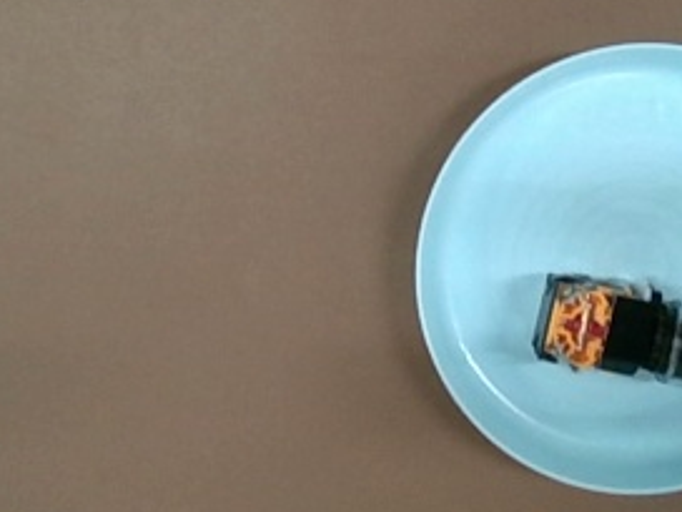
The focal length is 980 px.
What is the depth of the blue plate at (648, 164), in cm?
40.3
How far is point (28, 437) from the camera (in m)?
0.42
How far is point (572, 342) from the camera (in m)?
0.39
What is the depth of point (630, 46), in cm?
38.4
